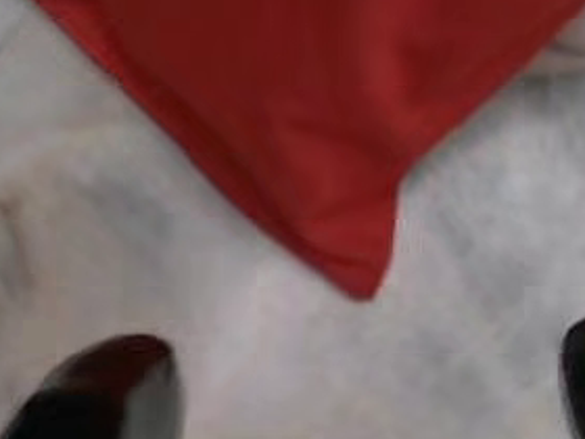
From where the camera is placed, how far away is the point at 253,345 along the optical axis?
0.634 meters

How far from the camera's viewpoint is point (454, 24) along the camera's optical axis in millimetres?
439

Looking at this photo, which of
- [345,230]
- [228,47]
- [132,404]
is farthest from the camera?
[345,230]

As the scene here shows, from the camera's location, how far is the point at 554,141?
62.8 cm

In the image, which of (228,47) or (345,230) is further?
(345,230)

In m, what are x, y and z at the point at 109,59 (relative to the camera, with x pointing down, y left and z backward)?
(-0.114, 0.132, -0.614)

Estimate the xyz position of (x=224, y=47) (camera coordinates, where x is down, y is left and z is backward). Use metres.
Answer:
(-0.100, 0.041, -0.506)

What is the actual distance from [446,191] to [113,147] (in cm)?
25.3

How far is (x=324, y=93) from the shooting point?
482 millimetres

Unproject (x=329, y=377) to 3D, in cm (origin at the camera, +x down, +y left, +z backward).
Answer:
(11.8, -2.6, -62.6)

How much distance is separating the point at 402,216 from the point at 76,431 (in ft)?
1.846

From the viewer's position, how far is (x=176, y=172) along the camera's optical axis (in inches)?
25.51

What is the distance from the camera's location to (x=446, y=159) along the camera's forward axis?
2.071 ft

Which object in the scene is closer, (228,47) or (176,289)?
(228,47)

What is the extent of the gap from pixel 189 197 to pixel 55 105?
0.127 meters

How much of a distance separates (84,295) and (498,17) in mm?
370

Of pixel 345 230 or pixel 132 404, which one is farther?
pixel 345 230

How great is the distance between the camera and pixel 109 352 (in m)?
0.089

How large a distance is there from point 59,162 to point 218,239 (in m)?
0.138

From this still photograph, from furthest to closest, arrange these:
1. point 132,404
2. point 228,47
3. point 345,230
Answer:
point 345,230
point 228,47
point 132,404

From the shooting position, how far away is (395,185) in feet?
1.882

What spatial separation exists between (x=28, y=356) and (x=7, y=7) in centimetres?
27.1

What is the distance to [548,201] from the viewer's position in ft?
2.055
